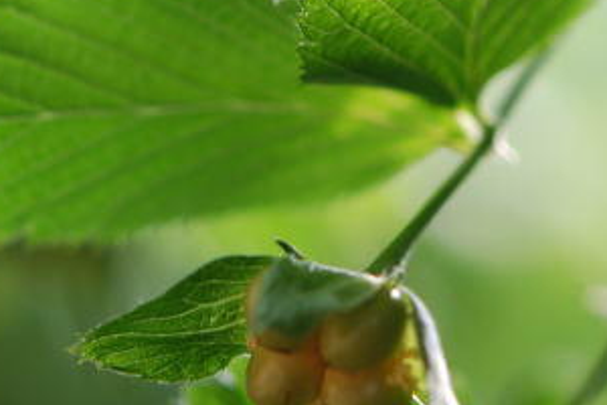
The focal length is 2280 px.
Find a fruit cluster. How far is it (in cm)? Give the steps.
Position in the image: (336, 367)
Endpoints: (247, 369), (409, 367)
Size in pixels = √((409 - 247)² + (369 - 367)²) = 162 px
True size ≈ 1.1 cm
Distance from the camera = focal length · true size / size in pixels = 2280 · 1.1 / 162 = 15.5 cm
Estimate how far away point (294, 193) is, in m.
0.195
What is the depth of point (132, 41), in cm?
18.1
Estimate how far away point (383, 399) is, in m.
0.151
